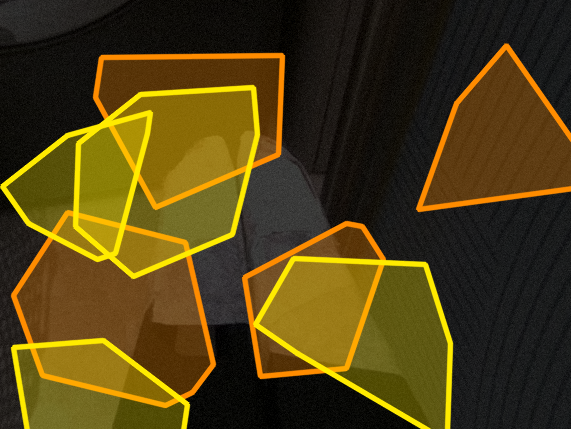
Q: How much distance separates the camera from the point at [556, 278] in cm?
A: 35.8
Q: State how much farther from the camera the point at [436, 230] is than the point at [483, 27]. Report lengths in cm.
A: 9.2
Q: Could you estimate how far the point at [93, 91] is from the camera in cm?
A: 76.1
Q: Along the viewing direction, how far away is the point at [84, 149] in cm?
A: 82.6
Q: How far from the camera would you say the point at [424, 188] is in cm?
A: 46.7
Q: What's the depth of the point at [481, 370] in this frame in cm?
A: 44.2
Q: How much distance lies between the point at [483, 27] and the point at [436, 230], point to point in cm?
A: 14.6
